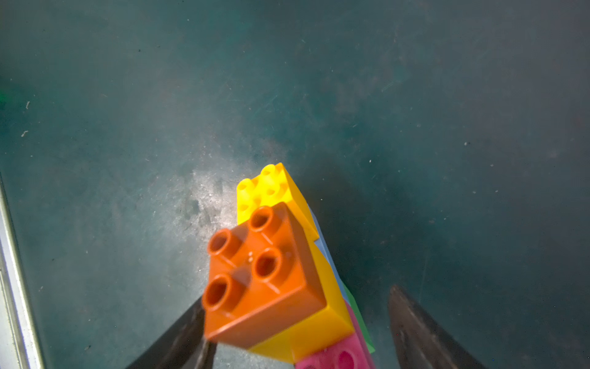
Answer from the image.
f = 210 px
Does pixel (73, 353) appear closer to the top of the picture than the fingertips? No.
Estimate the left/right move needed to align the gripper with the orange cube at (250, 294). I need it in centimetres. My estimate is 1.4 cm left.
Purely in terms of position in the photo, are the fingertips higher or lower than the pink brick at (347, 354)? The fingertips are higher in the photo.
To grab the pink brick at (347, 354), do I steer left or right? For the pink brick at (347, 354), it's right.
